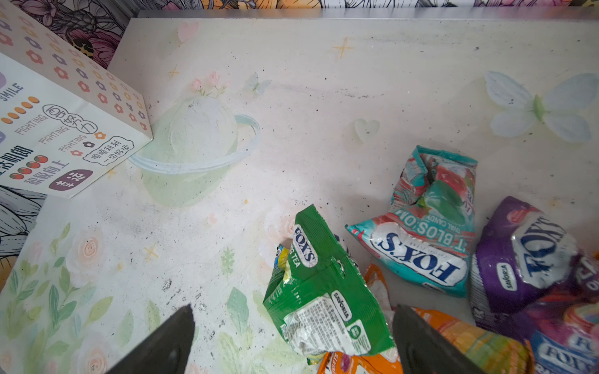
Told to pick the object farther left in the photo, which should the robot choose: the purple packet at 525,257 or the green packet at 321,304? Answer: the green packet
Asked which side of the purple packet at 525,257 the green packet at 321,304 is on, which answer would be the truth, left or right? Answer: left
